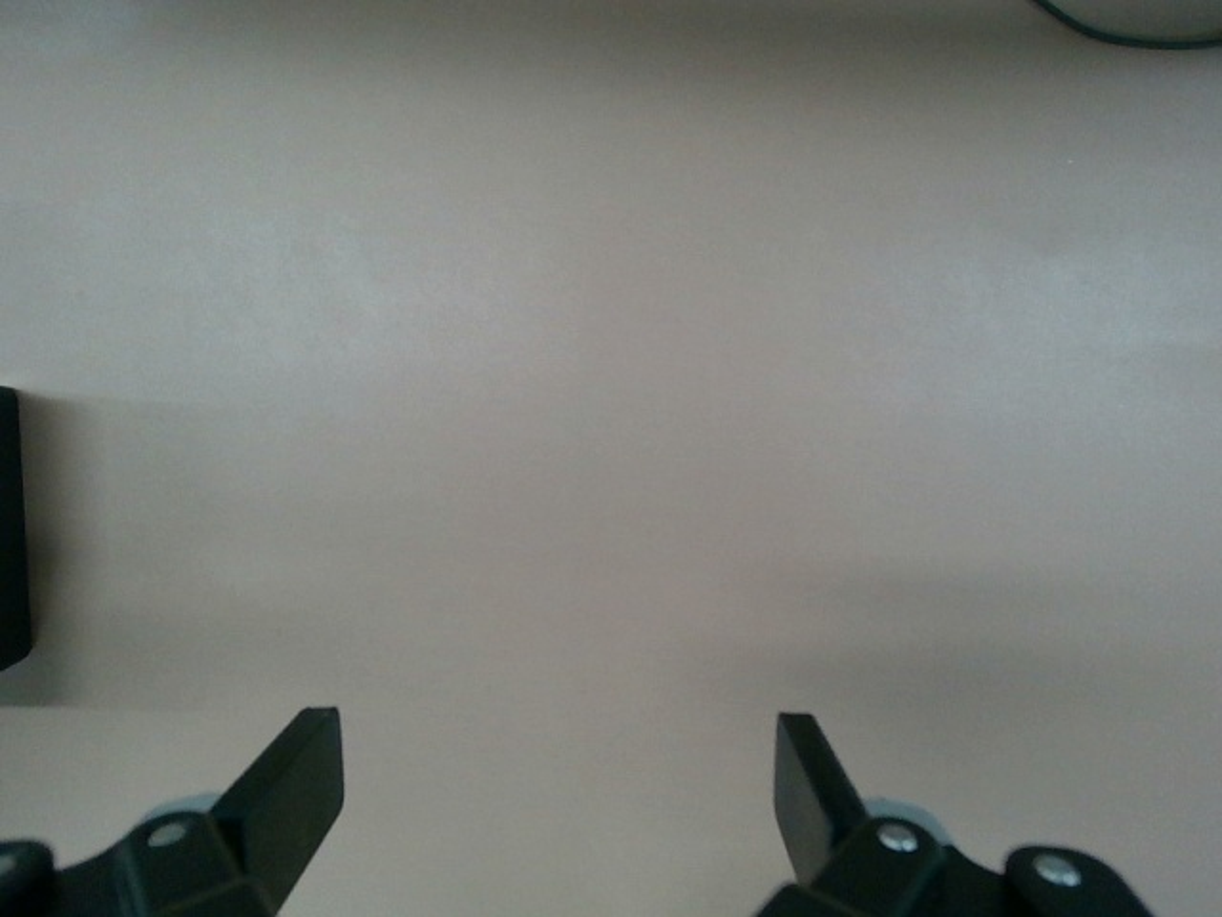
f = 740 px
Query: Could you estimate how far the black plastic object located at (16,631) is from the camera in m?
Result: 0.581 meters.
